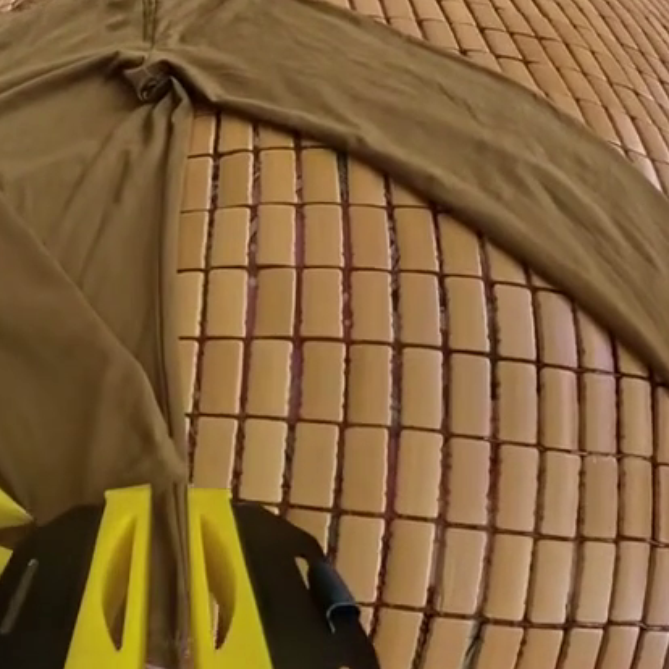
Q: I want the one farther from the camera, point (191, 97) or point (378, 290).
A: point (191, 97)
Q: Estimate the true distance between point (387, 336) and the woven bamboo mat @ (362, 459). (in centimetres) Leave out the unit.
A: 6.5
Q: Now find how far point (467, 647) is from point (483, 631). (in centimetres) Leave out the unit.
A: 1.2
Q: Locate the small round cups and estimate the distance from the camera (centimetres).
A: no small round cups in this image
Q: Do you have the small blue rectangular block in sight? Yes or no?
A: no
